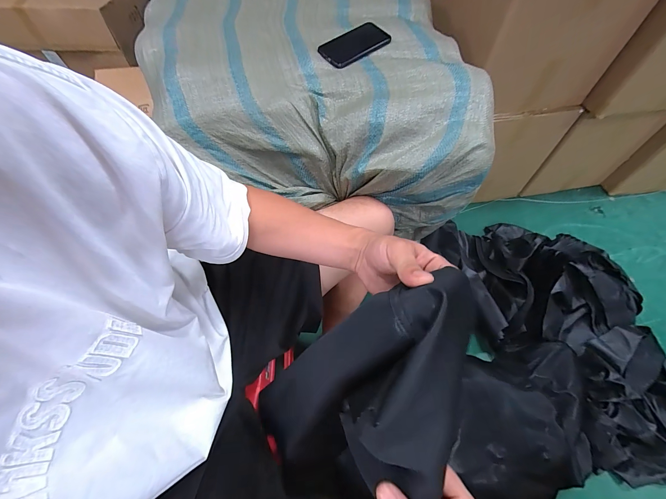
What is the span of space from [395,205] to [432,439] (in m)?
0.464

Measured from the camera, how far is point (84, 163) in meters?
0.194

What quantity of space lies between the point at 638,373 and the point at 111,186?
1.218 m

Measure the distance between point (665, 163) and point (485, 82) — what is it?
1.126 metres

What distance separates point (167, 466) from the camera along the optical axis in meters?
0.292

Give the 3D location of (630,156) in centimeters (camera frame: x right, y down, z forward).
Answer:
(114.3, -35.8, 109.1)

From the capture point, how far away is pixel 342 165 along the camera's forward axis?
1.800ft

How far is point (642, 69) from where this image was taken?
0.750 metres

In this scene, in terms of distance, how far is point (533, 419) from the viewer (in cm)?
55.4

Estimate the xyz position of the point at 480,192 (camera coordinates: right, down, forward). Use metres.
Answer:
(0.627, -0.243, 1.209)

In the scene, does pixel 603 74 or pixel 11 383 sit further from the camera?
pixel 603 74

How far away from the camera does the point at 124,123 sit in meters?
0.213

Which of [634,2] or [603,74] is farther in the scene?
[603,74]

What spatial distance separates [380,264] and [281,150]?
1.206ft

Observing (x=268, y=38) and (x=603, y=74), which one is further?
(x=603, y=74)

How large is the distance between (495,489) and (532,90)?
1020 millimetres

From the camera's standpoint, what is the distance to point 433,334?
0.228m

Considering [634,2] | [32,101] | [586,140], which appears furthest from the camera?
[586,140]

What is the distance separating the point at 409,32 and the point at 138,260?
2.303 feet

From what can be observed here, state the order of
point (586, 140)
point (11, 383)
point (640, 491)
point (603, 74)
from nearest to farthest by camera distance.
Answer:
point (11, 383), point (640, 491), point (603, 74), point (586, 140)

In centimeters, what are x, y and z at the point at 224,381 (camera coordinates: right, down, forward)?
(-15.2, 18.6, 39.9)

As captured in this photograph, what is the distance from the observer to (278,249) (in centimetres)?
41.2

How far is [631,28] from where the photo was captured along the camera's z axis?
0.704m
